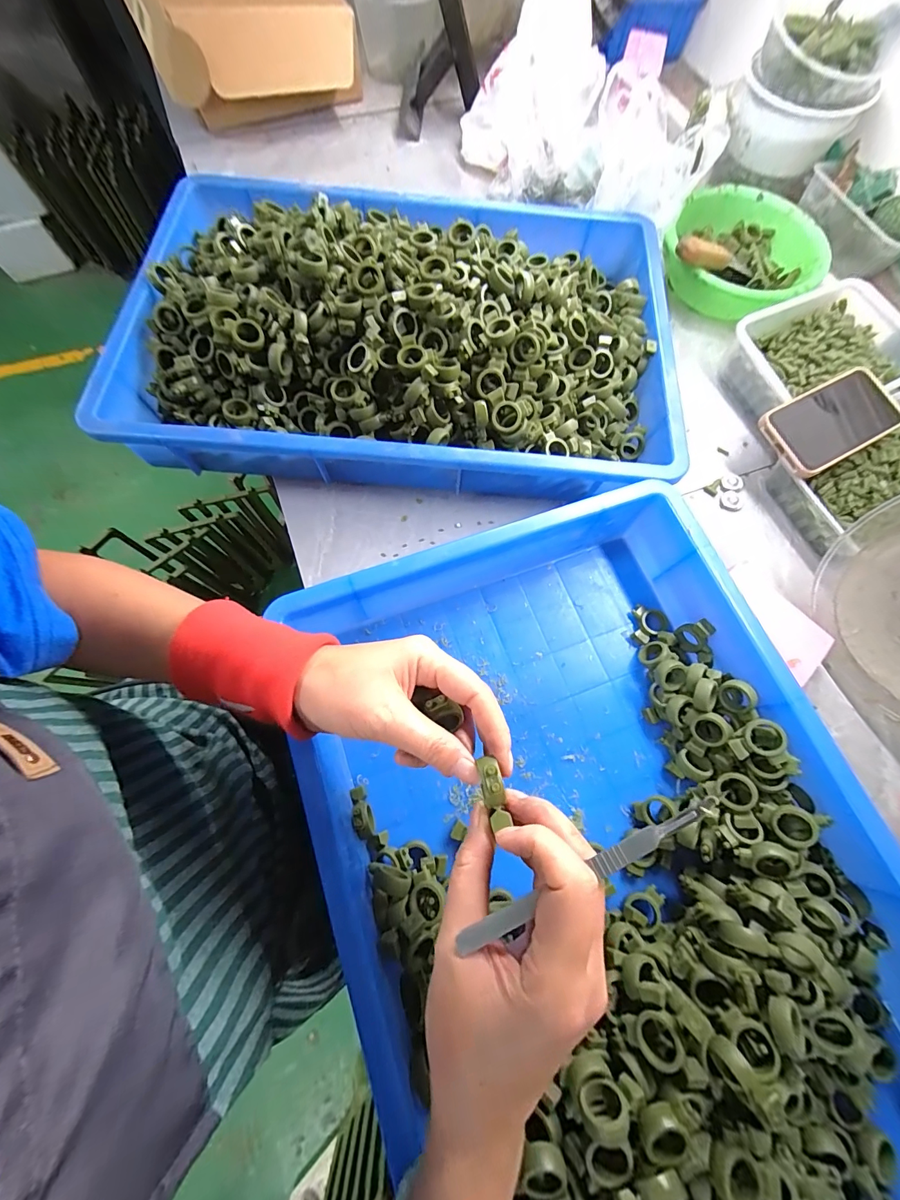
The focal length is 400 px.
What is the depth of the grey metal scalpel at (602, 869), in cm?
18.7
